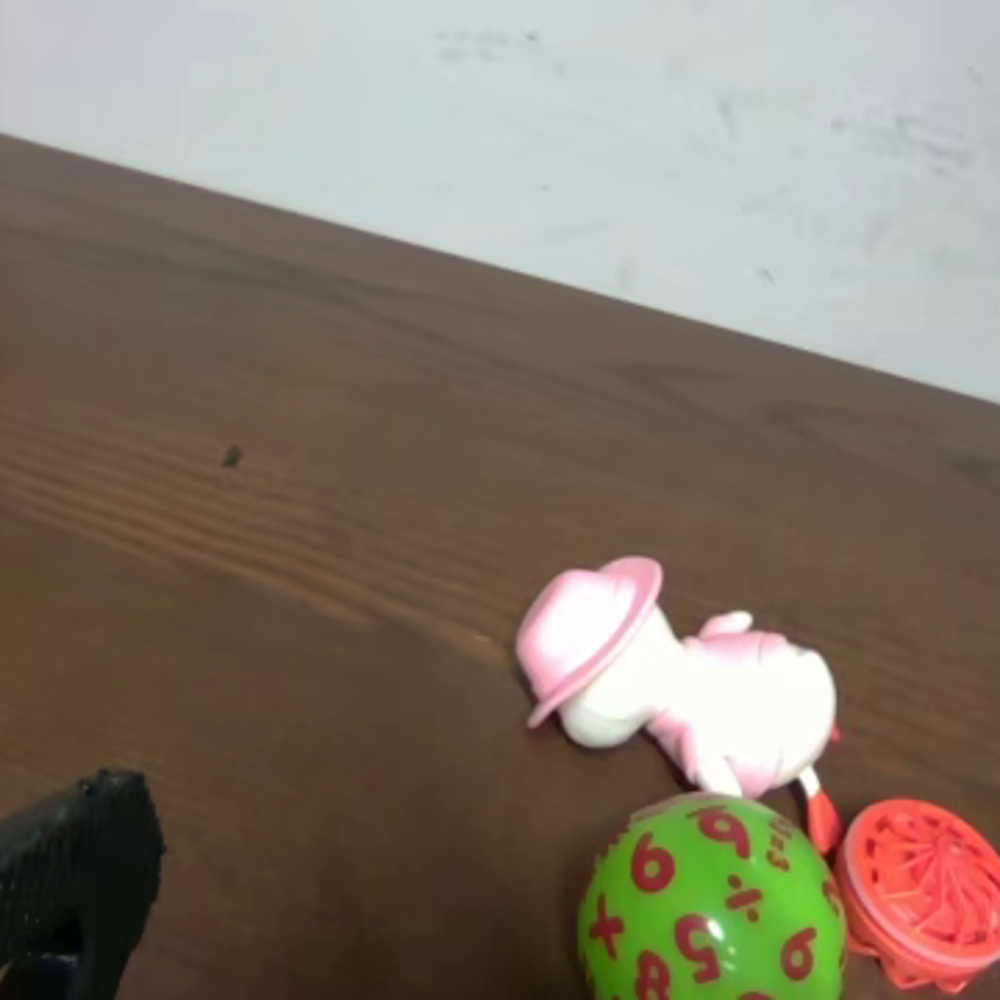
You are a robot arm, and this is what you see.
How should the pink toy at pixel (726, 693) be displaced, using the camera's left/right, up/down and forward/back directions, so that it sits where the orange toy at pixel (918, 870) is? right: 5.4 cm, down: 4.9 cm, back: 2.0 cm
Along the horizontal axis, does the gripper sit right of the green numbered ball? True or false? false
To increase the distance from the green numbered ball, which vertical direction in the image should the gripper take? up
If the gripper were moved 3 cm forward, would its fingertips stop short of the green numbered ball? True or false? true
